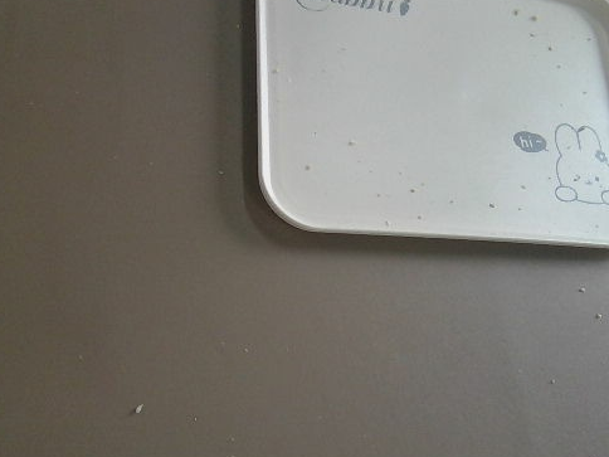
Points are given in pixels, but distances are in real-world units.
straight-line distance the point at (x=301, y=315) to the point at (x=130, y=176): 120mm
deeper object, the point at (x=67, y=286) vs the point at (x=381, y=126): The point at (x=381, y=126)
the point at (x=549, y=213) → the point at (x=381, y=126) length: 133mm
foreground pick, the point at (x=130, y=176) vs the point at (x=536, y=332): The point at (x=130, y=176)
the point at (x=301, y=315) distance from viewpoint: 325mm
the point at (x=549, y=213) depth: 403mm
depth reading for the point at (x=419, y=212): 370mm
